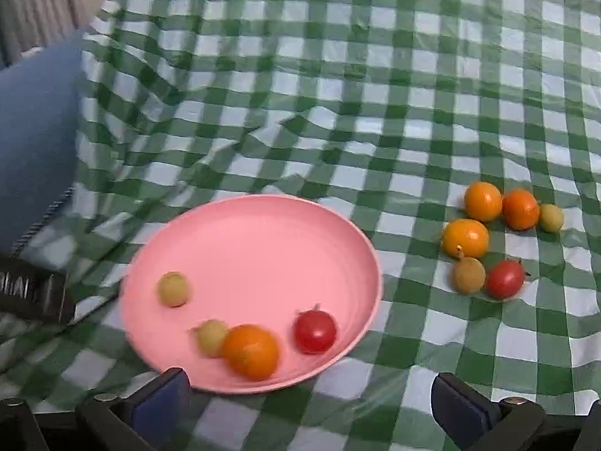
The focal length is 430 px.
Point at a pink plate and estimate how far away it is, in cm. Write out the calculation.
Location: (260, 261)
Edges: (122, 318), (379, 270)
Size in the image = sqrt((379 - 122)**2 + (318 - 270)**2) = 261 px
Actual size ~ 19.4 cm
Depth = focal length * actual size / size in the image = 430 * 19.4 / 261 = 32.0 cm
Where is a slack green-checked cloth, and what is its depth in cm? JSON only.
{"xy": [370, 55], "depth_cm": 51.7}
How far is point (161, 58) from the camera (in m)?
0.484
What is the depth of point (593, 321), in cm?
28.8
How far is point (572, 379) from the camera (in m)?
0.255
